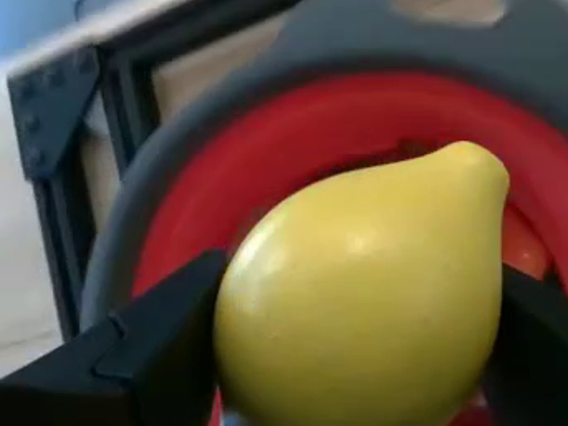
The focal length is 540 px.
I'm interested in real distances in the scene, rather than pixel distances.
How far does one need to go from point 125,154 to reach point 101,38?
0.06 metres

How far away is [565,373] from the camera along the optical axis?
70 mm

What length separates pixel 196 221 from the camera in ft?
0.71

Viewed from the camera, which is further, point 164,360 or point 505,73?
point 505,73

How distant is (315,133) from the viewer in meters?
0.20

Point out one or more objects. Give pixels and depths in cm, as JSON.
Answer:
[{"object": "red bowl", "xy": [424, 80], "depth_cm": 16.7}, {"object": "yellow lemon", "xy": [358, 305], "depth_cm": 7.5}]

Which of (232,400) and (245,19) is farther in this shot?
(245,19)

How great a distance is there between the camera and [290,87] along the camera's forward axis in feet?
0.59

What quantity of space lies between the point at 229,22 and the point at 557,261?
0.18 m

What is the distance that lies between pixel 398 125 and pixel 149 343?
5.55 inches

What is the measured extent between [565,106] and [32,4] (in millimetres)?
1731

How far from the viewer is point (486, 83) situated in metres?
0.15

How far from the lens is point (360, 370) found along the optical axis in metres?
0.07

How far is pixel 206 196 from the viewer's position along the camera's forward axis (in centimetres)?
21.3

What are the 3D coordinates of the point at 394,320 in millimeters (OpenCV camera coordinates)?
(15, 15, 74)

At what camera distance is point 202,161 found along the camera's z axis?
0.662 ft

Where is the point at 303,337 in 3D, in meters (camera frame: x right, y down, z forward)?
(0.003, 0.017, 0.076)

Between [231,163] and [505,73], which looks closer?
[505,73]
